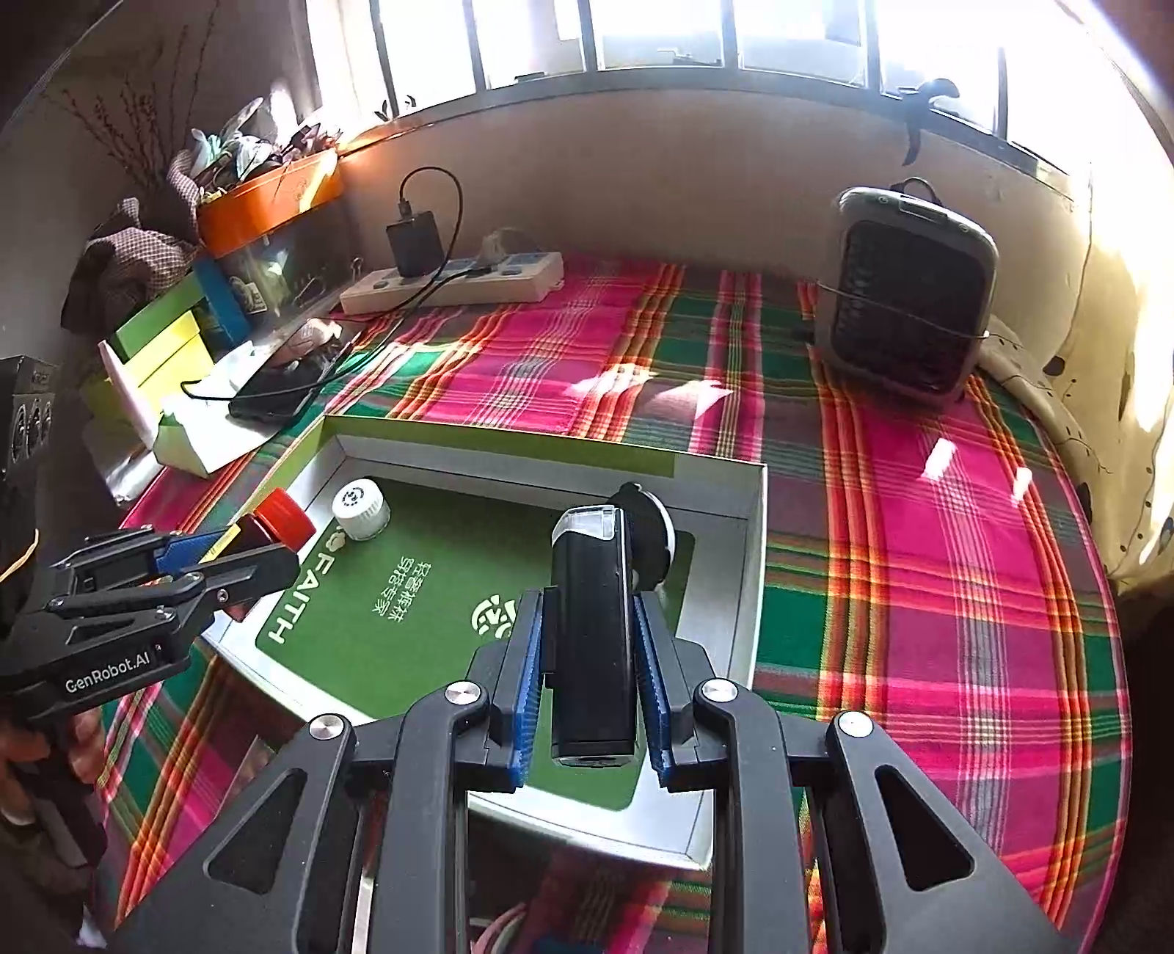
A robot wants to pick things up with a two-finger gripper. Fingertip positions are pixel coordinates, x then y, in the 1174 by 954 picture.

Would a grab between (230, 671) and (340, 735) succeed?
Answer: Yes

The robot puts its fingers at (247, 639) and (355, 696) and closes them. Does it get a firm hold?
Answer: No

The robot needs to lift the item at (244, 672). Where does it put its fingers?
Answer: [[266, 721], [292, 674]]

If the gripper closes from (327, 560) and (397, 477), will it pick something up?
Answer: Yes

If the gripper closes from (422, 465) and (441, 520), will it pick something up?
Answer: No

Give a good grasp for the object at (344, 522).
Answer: [[330, 544], [404, 492]]

